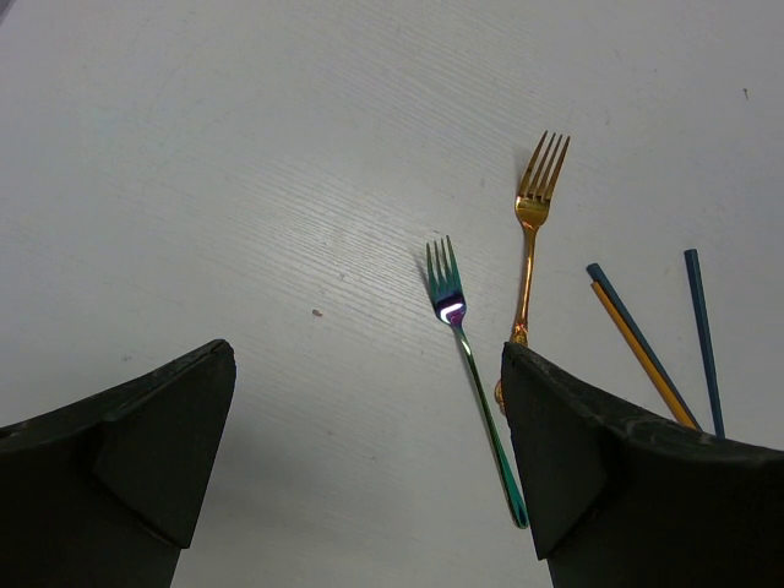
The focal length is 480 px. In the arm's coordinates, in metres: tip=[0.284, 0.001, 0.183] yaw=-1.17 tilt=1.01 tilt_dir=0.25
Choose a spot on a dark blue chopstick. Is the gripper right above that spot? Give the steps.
Dark blue chopstick: at (692, 262)
Where the gripper would land: (313, 352)
Offset right in the picture ≈ 0.293 m
Offset up in the picture ≈ 0.070 m
Picture right, in the arm's axes = (cos(yaw), sin(yaw)) = (cos(-1.17), sin(-1.17)) = (0.390, -0.921)
Picture up, in the arm's axes = (-sin(yaw), cos(yaw)) = (0.921, 0.390)
Move = offset right × picture right + offset up × picture up = 0.293 × (0.390, -0.921) + 0.070 × (0.921, 0.390) = (0.179, -0.243) m
Target = tip + move = (0.284, 0.001) + (0.179, -0.243) = (0.463, -0.242) m
Length of the move = √(0.179² + (-0.243)²) = 0.302 m
Lined up (within 0.02 m)? 0.302 ≥ 0.02, so no
